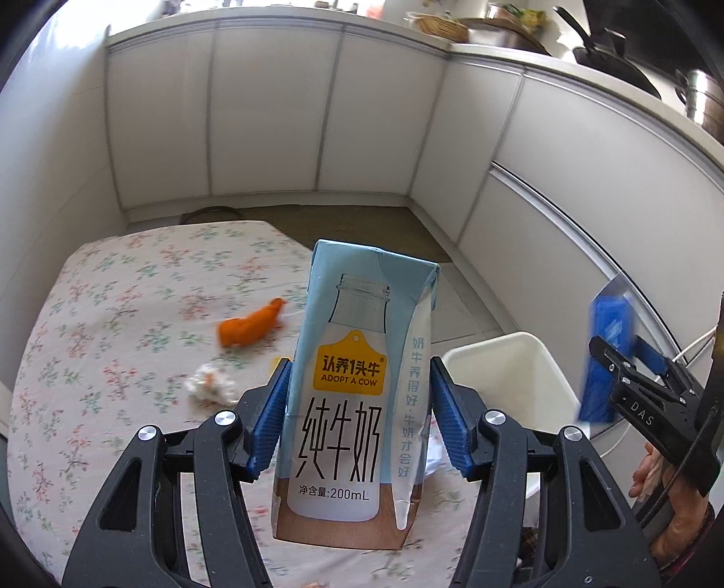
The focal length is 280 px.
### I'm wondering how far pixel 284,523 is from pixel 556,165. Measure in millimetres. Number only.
746

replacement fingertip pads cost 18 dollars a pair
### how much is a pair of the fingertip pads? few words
18 dollars

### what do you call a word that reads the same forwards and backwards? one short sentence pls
It's called a palindrome.

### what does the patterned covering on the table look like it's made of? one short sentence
It looks like cloth or a thin plastic sheet with a small floral print.

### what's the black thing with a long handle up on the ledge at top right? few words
a frying pan

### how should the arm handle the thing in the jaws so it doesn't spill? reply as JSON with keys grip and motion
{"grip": "firm enough to hold but don't crush the sides", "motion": "slow and smooth, keep it upright"}

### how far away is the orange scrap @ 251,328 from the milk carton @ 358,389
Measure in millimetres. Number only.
241

